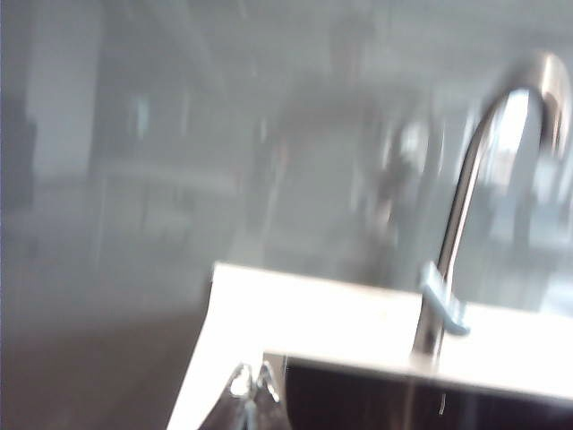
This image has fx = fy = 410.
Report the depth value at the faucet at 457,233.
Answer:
~582 mm
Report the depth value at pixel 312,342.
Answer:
~592 mm
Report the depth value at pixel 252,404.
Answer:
~93 mm
